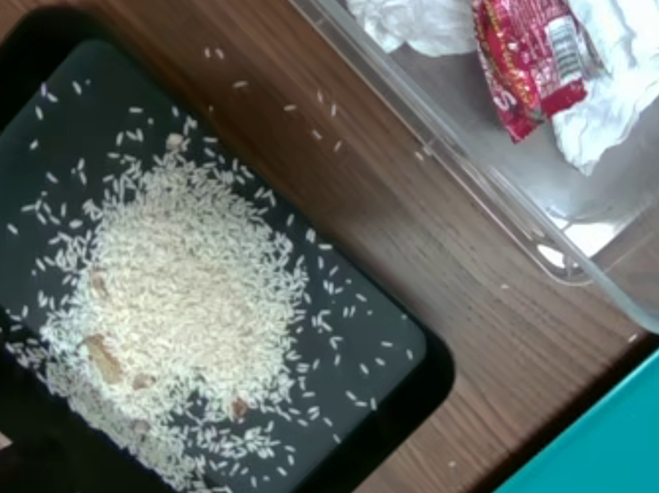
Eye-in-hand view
The horizontal offset in the image from the tool tip to the black tray at <403, 399> is 11 mm to the right.
The along-axis distance from the fingertips to the black tray at <403, 399> works out to 218 mm.
